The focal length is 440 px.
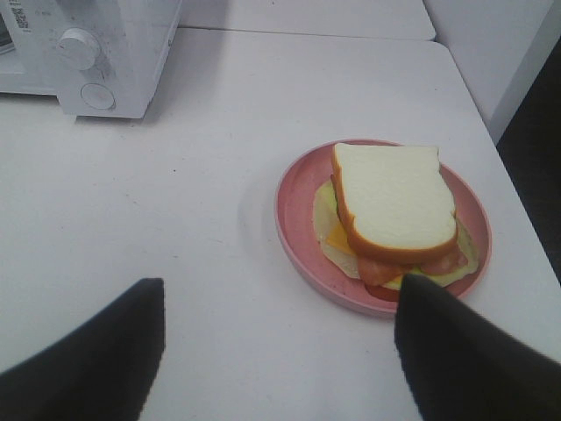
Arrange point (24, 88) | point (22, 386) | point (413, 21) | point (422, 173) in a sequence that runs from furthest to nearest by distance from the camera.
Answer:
point (413, 21) → point (24, 88) → point (422, 173) → point (22, 386)

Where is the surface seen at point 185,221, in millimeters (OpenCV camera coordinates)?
(-96, 27, 444)

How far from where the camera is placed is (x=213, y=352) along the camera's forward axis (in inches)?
14.20

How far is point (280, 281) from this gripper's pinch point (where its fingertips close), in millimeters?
289

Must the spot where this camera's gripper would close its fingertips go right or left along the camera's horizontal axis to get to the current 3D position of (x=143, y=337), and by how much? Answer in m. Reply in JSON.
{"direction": "left", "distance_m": 0.032}

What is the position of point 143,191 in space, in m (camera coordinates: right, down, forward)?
(-0.145, -0.003, 0.466)

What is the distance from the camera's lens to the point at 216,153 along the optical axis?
0.509 m

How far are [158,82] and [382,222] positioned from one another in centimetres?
34.9

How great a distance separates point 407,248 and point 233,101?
1.021ft

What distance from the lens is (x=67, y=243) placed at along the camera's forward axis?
16.53 inches

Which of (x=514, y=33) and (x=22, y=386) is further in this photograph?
(x=514, y=33)

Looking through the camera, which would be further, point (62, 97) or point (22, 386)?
point (62, 97)

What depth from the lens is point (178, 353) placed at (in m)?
0.359

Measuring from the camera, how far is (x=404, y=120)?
0.565 meters

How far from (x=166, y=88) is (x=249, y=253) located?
281mm

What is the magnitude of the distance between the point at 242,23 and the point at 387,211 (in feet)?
1.476

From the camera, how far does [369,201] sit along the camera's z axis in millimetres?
401

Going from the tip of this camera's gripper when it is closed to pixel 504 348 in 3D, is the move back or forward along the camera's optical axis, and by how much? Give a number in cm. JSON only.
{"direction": "back", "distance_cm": 3.9}

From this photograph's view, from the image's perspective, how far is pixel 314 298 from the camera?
0.396 meters

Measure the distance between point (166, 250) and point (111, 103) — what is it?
19.2cm

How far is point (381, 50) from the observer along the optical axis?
67.3 cm

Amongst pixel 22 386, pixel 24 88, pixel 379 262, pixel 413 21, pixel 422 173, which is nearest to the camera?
pixel 22 386

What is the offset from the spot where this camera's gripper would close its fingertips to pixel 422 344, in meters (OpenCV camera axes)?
(0.033, 0.004, -0.017)

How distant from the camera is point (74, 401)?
6.9cm

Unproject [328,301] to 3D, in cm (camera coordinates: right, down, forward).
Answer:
(4.3, 9.6, 39.6)

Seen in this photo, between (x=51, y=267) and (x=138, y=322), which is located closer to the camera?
(x=138, y=322)

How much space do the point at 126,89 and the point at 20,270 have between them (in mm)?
212
